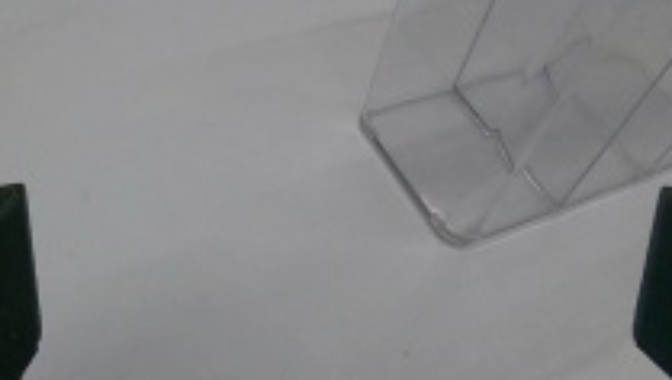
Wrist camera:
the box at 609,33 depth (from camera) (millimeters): 151
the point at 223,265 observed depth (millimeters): 190
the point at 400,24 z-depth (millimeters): 203
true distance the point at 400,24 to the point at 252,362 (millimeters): 103
